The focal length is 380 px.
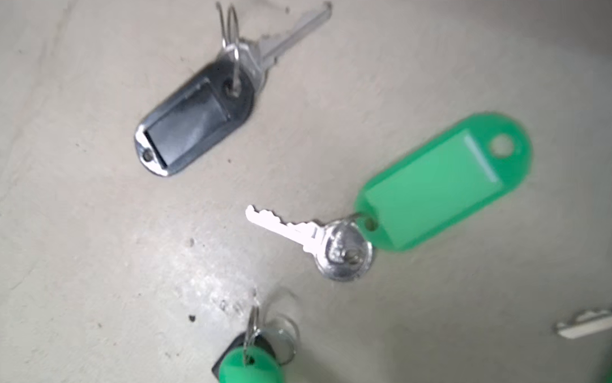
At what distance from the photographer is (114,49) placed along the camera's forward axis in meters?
0.141

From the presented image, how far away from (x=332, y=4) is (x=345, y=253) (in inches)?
2.89

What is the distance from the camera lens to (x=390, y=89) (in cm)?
12.3

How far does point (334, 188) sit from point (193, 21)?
75 mm

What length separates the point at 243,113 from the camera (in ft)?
0.424

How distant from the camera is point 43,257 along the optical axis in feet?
0.482

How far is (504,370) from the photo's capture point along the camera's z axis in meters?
0.118

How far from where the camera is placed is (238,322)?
13.1 cm

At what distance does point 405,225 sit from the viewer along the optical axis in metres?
0.119

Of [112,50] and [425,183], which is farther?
[112,50]

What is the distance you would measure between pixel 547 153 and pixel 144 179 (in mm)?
127

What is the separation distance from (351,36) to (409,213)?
0.177ft

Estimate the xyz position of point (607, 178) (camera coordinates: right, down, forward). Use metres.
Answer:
(0.076, -0.003, 0.114)

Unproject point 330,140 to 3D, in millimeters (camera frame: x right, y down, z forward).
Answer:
(7, -15, 126)

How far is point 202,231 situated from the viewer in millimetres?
134

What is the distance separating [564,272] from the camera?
11.5cm

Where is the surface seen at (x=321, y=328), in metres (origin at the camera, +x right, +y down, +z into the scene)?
(0.004, 0.042, 0.126)

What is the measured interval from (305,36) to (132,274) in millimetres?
102
